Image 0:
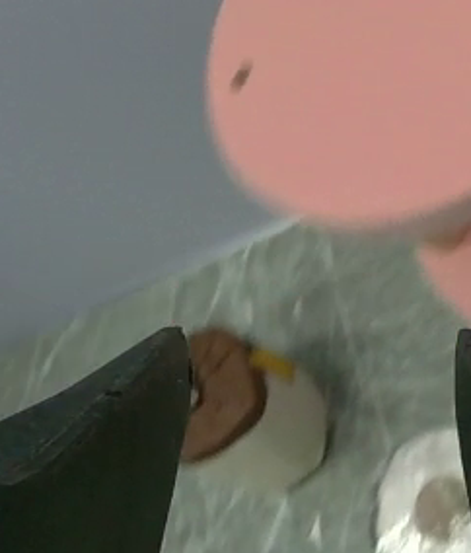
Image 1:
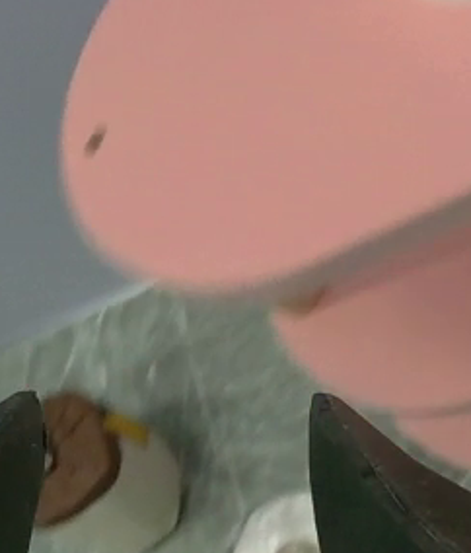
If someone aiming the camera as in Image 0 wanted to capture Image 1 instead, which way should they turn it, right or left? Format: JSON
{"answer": "right"}
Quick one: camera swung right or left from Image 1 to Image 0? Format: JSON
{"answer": "left"}
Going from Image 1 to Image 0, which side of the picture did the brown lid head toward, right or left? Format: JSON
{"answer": "right"}
